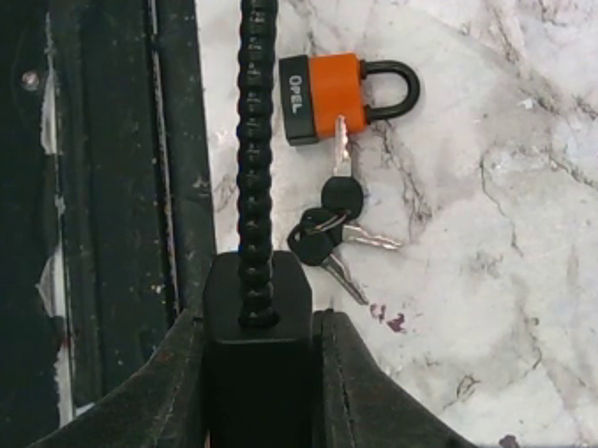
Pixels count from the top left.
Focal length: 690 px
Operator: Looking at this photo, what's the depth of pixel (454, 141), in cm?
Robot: 36.2 centimetres.
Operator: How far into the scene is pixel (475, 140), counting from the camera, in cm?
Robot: 36.0 centimetres.
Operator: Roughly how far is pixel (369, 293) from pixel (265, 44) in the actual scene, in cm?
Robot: 24.9 centimetres.
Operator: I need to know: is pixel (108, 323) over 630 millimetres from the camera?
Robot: No.
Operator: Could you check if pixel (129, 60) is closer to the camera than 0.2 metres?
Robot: No.
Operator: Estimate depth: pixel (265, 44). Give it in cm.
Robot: 12.4 centimetres.
